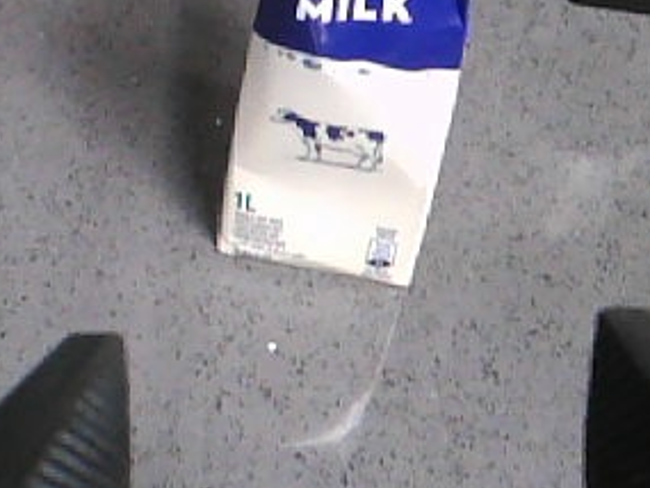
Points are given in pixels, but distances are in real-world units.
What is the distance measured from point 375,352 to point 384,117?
0.297 ft

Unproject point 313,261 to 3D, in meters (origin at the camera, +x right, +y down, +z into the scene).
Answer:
(-0.004, 0.006, 0.420)

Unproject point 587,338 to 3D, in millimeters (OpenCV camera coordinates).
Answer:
(99, 36, 424)

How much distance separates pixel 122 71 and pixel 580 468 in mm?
254

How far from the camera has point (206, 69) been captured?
0.500 meters

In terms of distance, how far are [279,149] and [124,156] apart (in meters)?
0.100

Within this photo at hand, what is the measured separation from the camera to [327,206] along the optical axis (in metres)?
0.398

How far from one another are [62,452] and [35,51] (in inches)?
16.55

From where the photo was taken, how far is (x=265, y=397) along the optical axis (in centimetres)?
38.7

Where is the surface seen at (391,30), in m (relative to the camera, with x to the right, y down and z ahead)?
(0.020, -0.065, 0.338)

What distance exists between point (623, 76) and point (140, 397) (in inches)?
11.54

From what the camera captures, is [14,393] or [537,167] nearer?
[14,393]

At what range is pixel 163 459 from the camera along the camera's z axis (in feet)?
1.207

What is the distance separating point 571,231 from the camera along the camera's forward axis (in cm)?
46.1

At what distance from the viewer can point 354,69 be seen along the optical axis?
34.6 centimetres

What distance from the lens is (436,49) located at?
13.52 inches

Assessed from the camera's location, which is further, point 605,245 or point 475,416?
point 605,245

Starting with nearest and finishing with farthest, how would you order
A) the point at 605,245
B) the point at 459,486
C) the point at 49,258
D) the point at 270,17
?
1. the point at 270,17
2. the point at 459,486
3. the point at 49,258
4. the point at 605,245

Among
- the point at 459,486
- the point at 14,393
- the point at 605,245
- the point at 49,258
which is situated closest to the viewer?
the point at 14,393

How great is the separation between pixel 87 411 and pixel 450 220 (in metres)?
0.360

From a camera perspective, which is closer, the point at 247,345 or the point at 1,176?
the point at 247,345

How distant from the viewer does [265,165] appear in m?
0.387

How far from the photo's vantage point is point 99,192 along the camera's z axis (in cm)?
44.0
